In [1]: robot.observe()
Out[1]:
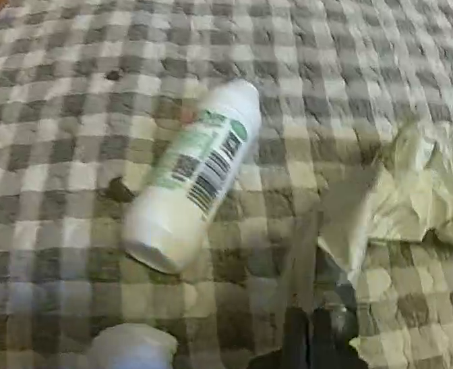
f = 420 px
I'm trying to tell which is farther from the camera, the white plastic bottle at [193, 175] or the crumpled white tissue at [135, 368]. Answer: the white plastic bottle
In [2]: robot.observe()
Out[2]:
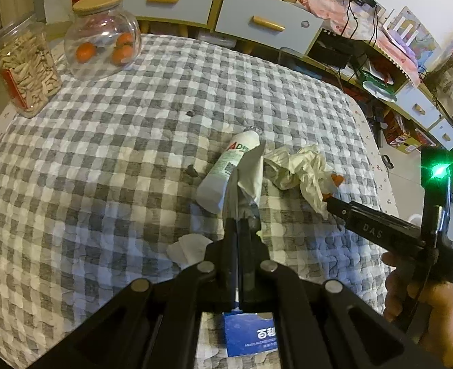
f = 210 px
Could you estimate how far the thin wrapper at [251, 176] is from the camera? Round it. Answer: approx. 14 centimetres
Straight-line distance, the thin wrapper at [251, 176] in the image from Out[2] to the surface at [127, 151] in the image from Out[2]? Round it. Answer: approx. 16 centimetres
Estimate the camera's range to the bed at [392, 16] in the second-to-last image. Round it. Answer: approx. 31 centimetres
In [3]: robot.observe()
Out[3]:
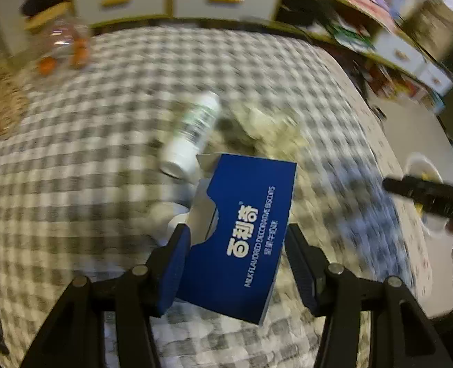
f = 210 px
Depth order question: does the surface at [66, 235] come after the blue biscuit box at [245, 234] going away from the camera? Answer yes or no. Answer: yes
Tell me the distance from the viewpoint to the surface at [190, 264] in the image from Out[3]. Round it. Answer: approx. 10 centimetres
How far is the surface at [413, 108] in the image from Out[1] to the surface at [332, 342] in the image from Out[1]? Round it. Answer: approx. 21 centimetres
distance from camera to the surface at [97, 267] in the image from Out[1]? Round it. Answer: approx. 19 centimetres
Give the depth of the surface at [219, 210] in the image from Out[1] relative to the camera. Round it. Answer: approx. 22 centimetres
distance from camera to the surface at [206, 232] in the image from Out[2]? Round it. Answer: approx. 21 centimetres
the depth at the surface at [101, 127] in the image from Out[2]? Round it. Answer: approx. 23 centimetres
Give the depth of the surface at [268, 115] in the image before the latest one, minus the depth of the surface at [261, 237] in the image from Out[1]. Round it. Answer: 10 centimetres
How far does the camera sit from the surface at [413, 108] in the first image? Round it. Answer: approx. 26 centimetres
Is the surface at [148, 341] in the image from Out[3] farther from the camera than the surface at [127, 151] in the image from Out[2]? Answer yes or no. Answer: no
